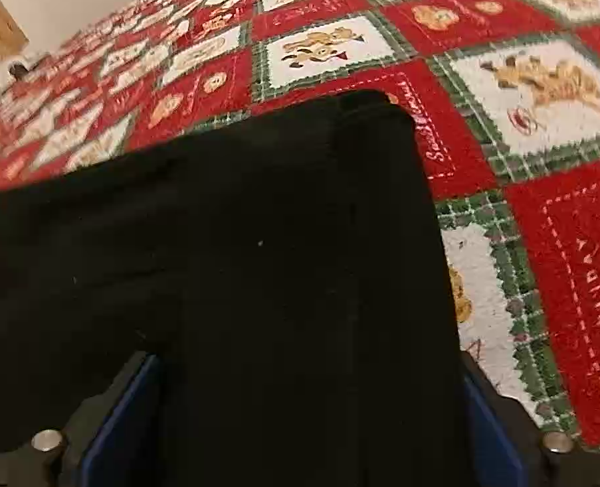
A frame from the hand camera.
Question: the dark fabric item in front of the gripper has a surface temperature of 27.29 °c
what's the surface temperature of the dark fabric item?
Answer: 27.29 °c

Question: Work out how far point (139, 12) is from the camera's viewpoint.
Answer: 72.8 cm

Question: closer one? point (429, 44) / point (260, 44)
Answer: point (429, 44)

Question: Of the spot @ (215, 294) and point (484, 474), which has the smaller depth?
Answer: point (484, 474)

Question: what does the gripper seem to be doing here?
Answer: handling or folding cloth

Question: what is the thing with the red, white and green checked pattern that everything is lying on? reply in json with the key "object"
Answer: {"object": "holiday-themed fabric cover"}

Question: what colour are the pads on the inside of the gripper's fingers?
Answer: the pads on the inside of the fingers are blue.

